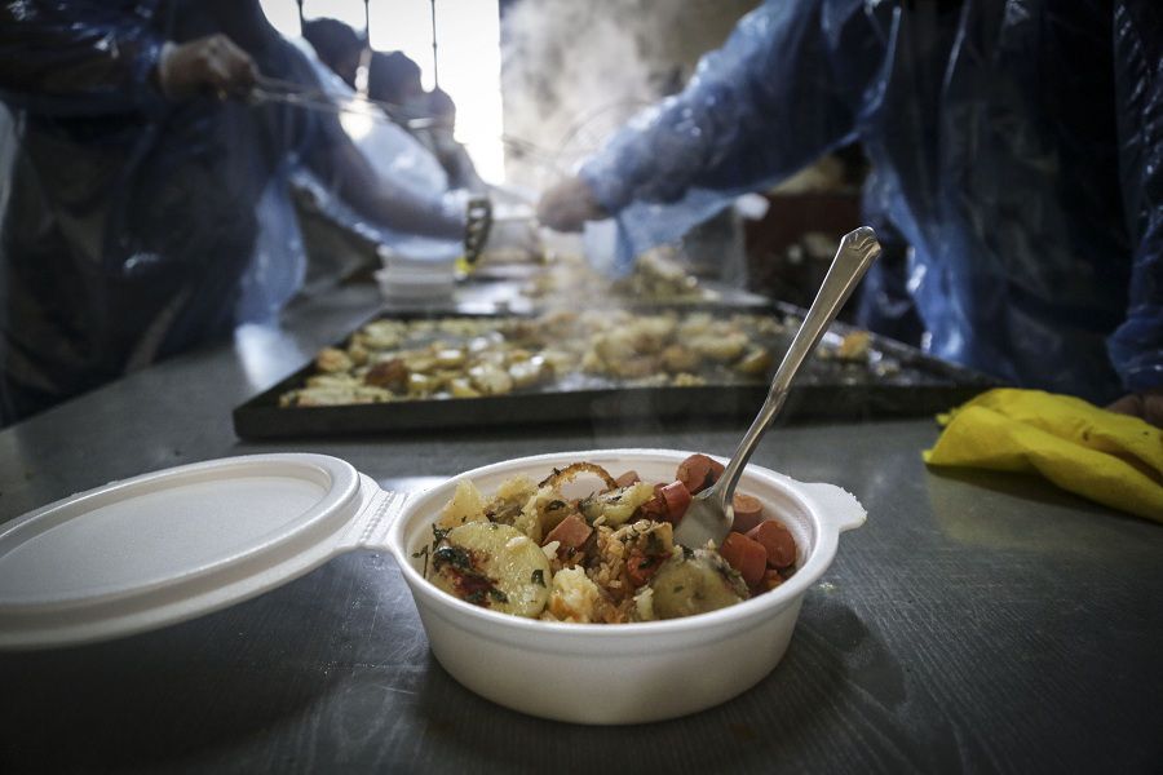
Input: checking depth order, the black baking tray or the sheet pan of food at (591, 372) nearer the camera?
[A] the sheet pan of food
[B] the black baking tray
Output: B
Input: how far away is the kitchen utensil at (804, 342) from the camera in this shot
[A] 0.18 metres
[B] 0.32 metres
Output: B
